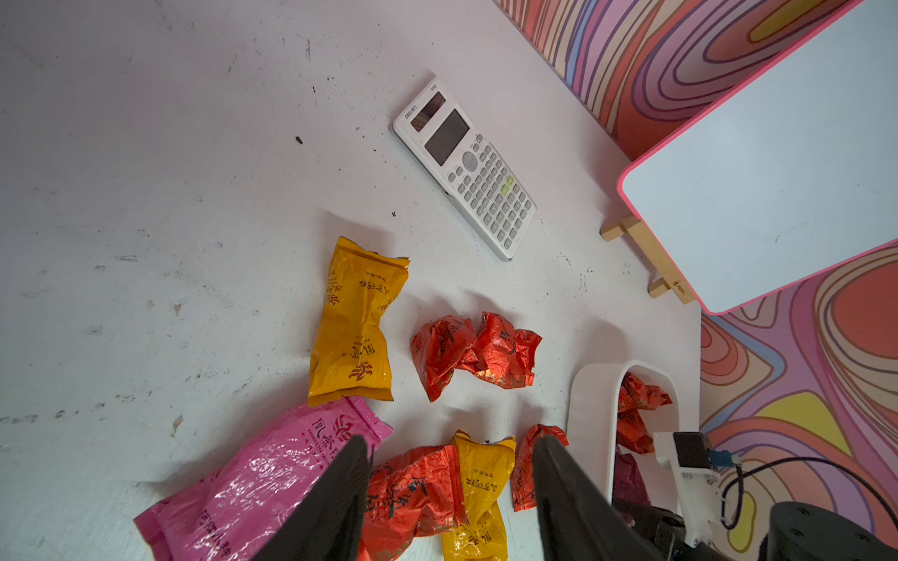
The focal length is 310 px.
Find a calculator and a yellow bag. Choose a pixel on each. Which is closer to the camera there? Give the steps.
Calculator: at (435, 127), depth ≈ 29.3 cm
Yellow bag: at (366, 277), depth ≈ 20.9 cm
Comparison: 20.9 < 29.3
Closer: yellow bag
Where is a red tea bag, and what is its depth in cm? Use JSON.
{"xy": [444, 337], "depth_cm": 25.7}
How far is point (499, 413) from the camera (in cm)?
32.1
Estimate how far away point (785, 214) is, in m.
0.412
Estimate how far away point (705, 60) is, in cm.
41.8
